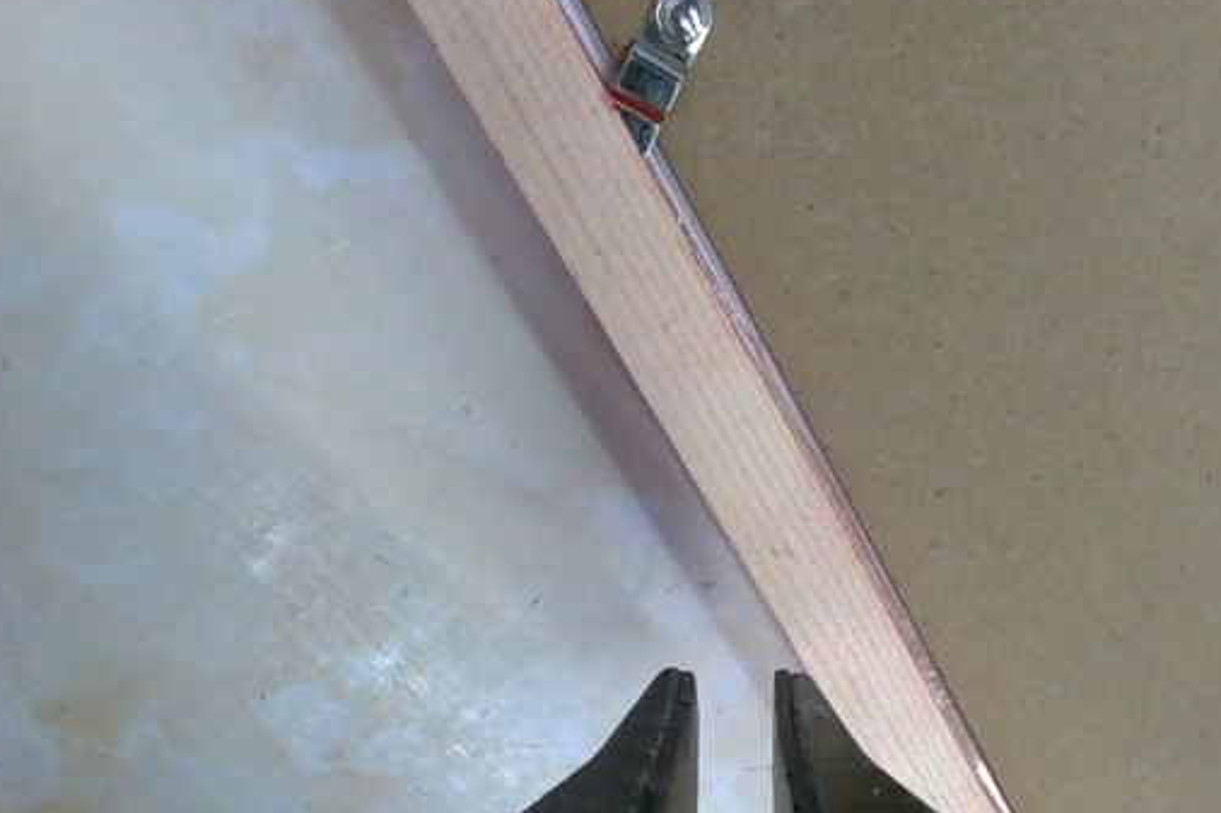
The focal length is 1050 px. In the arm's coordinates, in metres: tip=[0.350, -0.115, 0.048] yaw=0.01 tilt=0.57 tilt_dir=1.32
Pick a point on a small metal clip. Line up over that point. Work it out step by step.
Small metal clip: pixel (662, 47)
Going straight down, the gripper lands at: (703, 620)
Offset right in the picture ≈ -0.007 m
Offset up in the picture ≈ 0.086 m
Picture right, in the arm's axes = (cos(yaw), sin(yaw)) = (cos(0.01), sin(0.01)) = (1.000, 0.010)
Picture up, in the arm's axes = (-sin(yaw), cos(yaw)) = (-0.010, 1.000)
Move = offset right × picture right + offset up × picture up = -0.007 × (1.000, 0.010) + 0.086 × (-0.010, 1.000) = (-0.008, 0.086) m
Goal = tip + move = (0.350, -0.115) + (-0.008, 0.086) = (0.342, -0.029) m
Distance to move = √((-0.008)² + 0.086²) = 0.086 m
Lined up before moving (within 0.02 m)? 0.086 ≥ 0.02, so no
